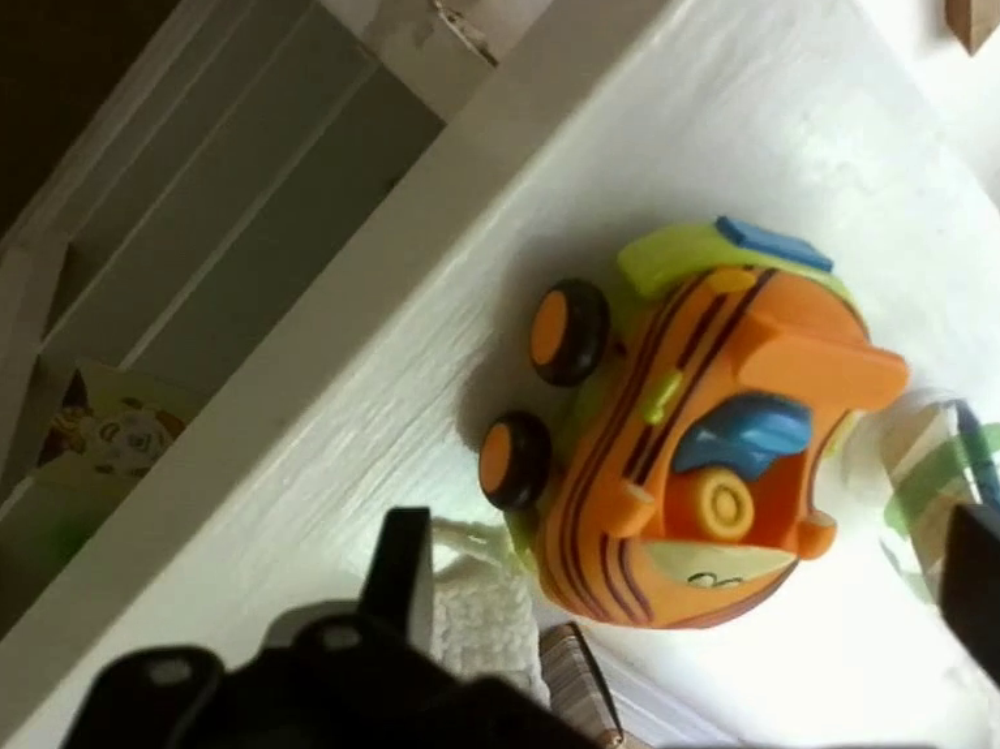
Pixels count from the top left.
Check whether the toy car at (725, 369) measures more than 200 millimeters from side to side. no
I want to know how far the toy car at (725, 369) is from the camera. Answer in millimeters. It's 236 millimeters away.
